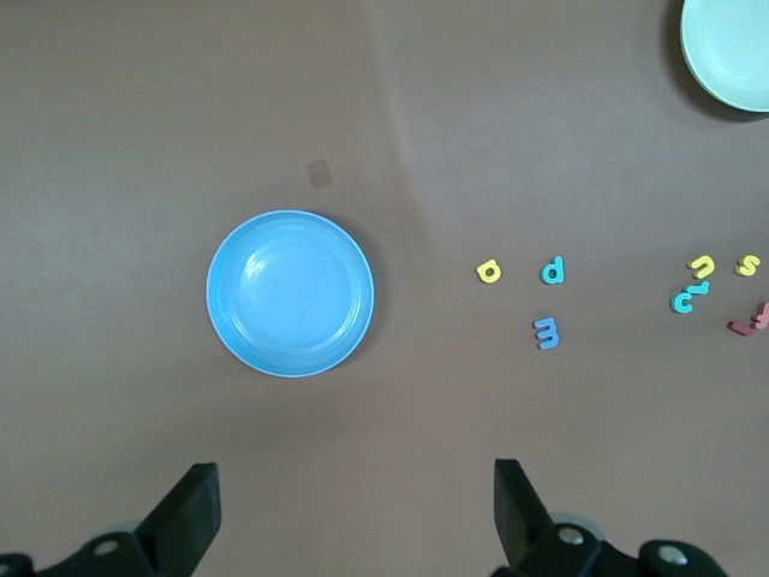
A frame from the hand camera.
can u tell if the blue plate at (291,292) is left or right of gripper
Left
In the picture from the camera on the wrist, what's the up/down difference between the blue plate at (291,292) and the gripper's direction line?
Up 1.1 inches
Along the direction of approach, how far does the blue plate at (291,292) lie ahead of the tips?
15.9 inches
